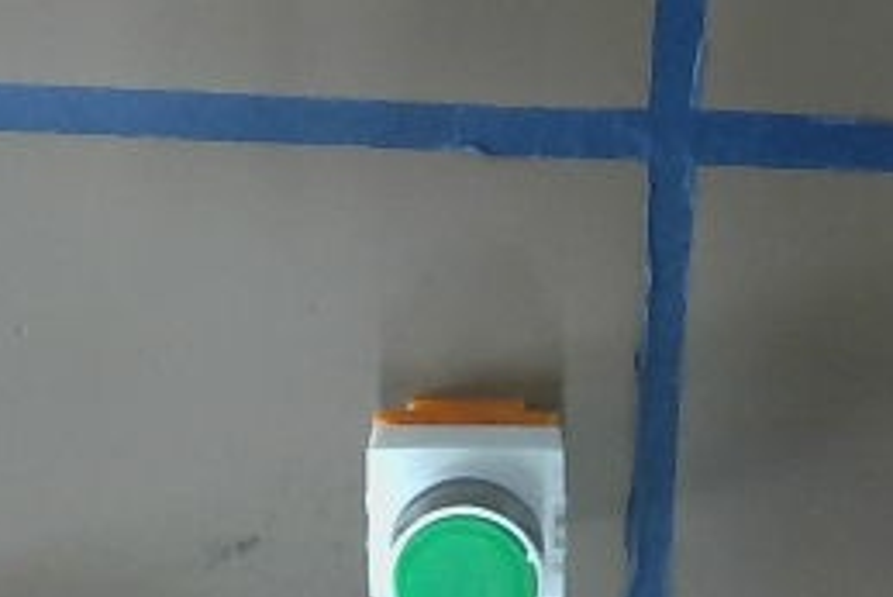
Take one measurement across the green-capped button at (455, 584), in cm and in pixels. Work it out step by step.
True size ≈ 2.4 cm
Endpoints: (394, 584), (539, 584)
Apparent size = 539 - 394 = 145 px
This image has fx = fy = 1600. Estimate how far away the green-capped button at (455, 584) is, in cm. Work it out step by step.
Distance from the camera = focal length · true size / apparent size = 1600 · 2.4 / 145 = 26.5 cm
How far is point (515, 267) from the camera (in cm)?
31.9
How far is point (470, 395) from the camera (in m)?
0.323
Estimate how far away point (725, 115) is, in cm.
31.1
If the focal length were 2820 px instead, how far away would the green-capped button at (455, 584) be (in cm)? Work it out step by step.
Distance from the camera = focal length · true size / apparent size = 2820 · 2.4 / 145 = 46.7 cm
